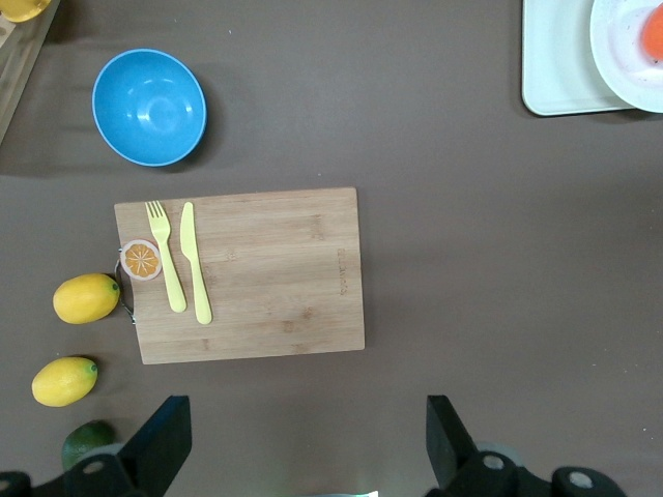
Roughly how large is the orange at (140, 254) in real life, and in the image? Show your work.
Real size ≈ 5.7 cm
Opposite edges: (140, 239), (140, 280)
Apparent size = 280 − 239 = 41 px
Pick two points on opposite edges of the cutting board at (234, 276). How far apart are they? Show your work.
Real size ≈ 32.0 cm
Opposite edges: (132, 282), (359, 269)
Apparent size = √((359 − 132)² + (282 − 269)²) = 227 px
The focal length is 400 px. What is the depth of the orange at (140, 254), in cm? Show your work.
Distance = focal length × real size ÷ apparent size = 400 × 5.7 ÷ 41 = 55.6 cm
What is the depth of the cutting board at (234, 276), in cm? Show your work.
Distance = focal length × real size ÷ apparent size = 400 × 32.0 ÷ 227 = 56.4 cm
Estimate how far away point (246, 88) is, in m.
0.528
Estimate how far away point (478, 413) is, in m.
0.633
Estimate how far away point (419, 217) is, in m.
0.568
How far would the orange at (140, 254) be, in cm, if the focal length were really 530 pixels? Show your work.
Distance = focal length × real size ÷ apparent size = 530 × 5.7 ÷ 41 = 73.7 cm
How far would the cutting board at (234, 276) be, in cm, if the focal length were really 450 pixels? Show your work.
Distance = focal length × real size ÷ apparent size = 450 × 32.0 ÷ 227 = 63.4 cm
